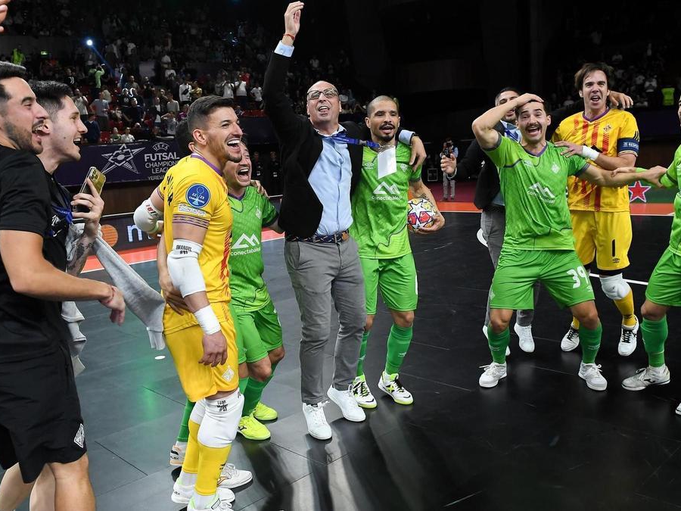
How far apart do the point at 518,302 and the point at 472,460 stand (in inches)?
51.6

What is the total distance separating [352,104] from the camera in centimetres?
2382

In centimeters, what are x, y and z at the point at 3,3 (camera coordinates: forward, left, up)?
(220, 116, 87)

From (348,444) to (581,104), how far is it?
3859mm

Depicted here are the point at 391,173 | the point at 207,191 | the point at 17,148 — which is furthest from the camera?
the point at 391,173

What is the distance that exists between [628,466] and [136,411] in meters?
3.36

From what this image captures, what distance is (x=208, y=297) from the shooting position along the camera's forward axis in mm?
3057

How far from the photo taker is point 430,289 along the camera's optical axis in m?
7.97

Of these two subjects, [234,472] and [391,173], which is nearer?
[234,472]

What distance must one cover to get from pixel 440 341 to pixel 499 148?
218cm

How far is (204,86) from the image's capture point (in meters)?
20.6

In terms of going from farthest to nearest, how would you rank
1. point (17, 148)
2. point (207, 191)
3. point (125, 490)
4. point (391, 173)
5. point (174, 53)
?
point (174, 53) > point (391, 173) > point (125, 490) > point (207, 191) > point (17, 148)

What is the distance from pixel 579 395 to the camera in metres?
4.63

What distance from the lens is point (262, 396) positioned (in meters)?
4.90

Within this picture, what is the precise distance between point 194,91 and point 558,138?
1555 cm

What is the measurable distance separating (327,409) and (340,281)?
40.9 inches

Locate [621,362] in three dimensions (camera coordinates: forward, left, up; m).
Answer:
(5.25, -2.34, -0.90)

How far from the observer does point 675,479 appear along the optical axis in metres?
3.42

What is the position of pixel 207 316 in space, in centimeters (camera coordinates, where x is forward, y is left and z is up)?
(280, 59, -27)

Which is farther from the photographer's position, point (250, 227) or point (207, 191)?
point (250, 227)

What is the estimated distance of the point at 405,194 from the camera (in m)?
4.59

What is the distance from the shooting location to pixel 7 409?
2240 millimetres

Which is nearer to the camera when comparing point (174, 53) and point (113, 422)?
point (113, 422)
